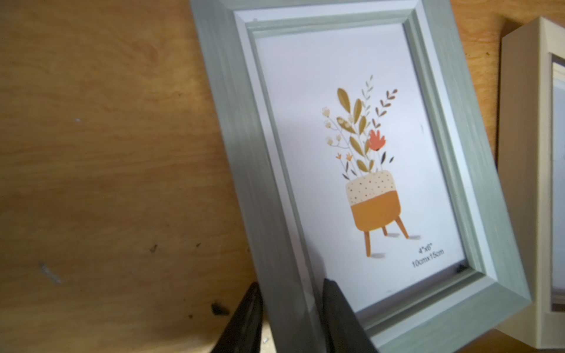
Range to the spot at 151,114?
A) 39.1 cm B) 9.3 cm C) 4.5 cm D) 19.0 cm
B)
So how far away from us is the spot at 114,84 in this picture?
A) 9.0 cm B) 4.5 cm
A)
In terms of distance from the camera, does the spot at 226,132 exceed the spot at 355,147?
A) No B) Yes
A)
